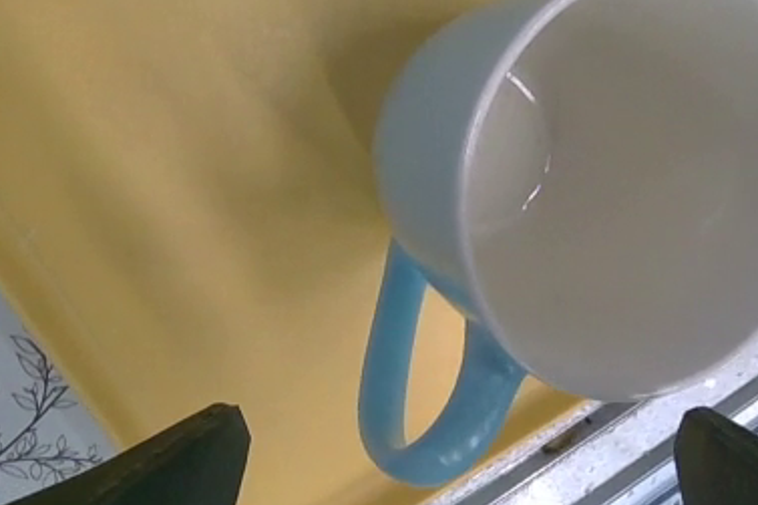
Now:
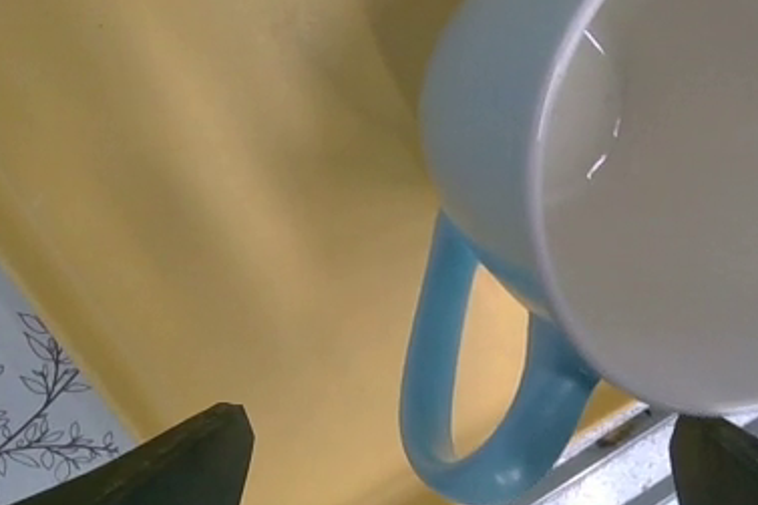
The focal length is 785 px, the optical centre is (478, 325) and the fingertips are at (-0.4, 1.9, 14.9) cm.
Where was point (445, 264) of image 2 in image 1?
[397, 285]
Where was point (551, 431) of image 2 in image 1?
[485, 417]
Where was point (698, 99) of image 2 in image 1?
[613, 139]
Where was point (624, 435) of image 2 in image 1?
[566, 443]
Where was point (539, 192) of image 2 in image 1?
[466, 220]
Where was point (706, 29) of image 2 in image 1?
[616, 81]
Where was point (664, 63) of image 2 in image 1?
[584, 108]
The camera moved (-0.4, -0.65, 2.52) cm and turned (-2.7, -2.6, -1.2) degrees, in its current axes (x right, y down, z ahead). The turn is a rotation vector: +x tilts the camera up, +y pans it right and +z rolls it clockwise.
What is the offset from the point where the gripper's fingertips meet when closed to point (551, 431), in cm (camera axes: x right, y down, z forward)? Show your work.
In image 1: (485, 417)
Lens distortion: small
Corrected for the turn = (485, 417) rotated by (2.7, 2.6, 1.2) degrees = (519, 380)
Disparity in y = 380 - 431 = -51 px
Pixels from centre = 380 - 325 = 55 px
Depth = (focal length * move down - pixels from centre * move ahead) / disparity = (785 * (-0.65) - 55 * 2.52) / (-51) = (-510.25 - 138.6) / (-51) = -648.85 / (-51) = 12.7 cm
Right of the camera = (x - centre x) * depth / focal length = (551 - 478) * 12.7 / 785 = 1.2 cm
Down from the camera = (y - centre y) * depth / focal length = (431 - 325) * 12.7 / 785 = 1.7 cm
Offset = (right, down, depth) - fingertips = (1.2, 1.7, 12.7) - (-0.4, 1.9, 14.9) = (1.6, -0.2, -2.2) cm
Is that point where the fingertips would close? no
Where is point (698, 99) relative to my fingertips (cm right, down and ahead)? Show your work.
In image 1: (613, 139)
Lens distortion: small
Corrected for the turn = (613, 139) rotated by (2.7, 2.6, 1.2) degrees = (656, 101)
Disparity in x = 656 - 698 = -42 px
Pixels from centre = 656 - 478 = 178 px
Depth = (focal length * move right - pixels from centre * move ahead) / disparity = (785 * (-0.4) - 178 * 2.52) / (-42) = (-314 - 448.56) / (-42) = -762.56 / (-42) = 18.2 cm
Right of the camera = (x - centre x) * depth / focal length = (698 - 478) * 18.2 / 785 = 5.1 cm
Down from the camera = (y - centre y) * depth / focal length = (99 - 325) * 18.2 / 785 = -5.2 cm
Offset = (right, down, depth) - fingertips = (5.1, -5.2, 18.2) - (-0.4, 1.9, 14.9) = (5.5, -7.1, 3.3) cm
Is that point where the fingertips would close? no
